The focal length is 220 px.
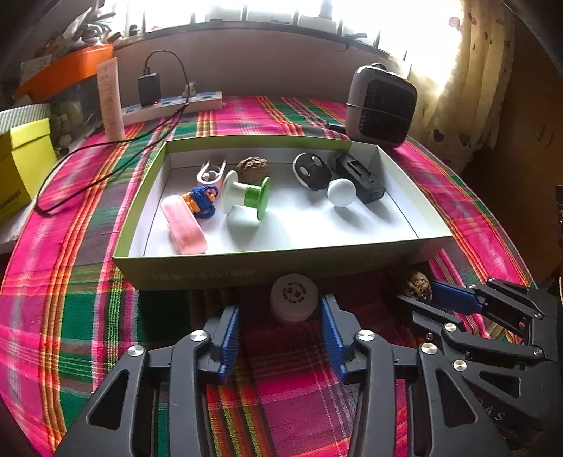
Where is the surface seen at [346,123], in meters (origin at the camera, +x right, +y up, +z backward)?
(0.103, 0.185, -0.300)

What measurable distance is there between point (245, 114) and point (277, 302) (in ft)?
1.15

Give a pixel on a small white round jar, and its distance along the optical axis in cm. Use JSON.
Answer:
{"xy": [295, 297], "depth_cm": 11.7}

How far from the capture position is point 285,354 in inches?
4.27

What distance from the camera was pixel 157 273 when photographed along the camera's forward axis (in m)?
0.10

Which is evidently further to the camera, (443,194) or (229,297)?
(443,194)

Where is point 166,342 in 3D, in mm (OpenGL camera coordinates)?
(-66, -59, -102)

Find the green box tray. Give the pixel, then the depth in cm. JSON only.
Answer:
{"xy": [197, 274], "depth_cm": 11.1}

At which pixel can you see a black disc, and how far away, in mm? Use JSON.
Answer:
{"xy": [310, 169], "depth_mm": 194}

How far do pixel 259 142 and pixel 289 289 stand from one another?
0.15 metres

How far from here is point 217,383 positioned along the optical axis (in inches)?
2.59

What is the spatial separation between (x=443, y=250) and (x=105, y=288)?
0.30m

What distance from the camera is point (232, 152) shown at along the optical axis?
0.20 m

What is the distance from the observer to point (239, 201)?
0.505 feet

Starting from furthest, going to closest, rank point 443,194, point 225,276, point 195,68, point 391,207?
1. point 195,68
2. point 443,194
3. point 391,207
4. point 225,276

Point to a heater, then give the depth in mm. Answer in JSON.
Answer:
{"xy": [380, 105], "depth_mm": 257}

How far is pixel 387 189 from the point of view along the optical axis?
0.719 feet

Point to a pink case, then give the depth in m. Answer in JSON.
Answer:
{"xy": [183, 225], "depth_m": 0.125}

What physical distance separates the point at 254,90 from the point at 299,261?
56.4cm

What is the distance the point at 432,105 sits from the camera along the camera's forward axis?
1.723 feet

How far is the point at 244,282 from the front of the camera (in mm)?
127

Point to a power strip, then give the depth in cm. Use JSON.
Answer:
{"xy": [172, 105], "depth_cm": 31.3}

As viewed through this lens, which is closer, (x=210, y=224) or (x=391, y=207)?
(x=210, y=224)
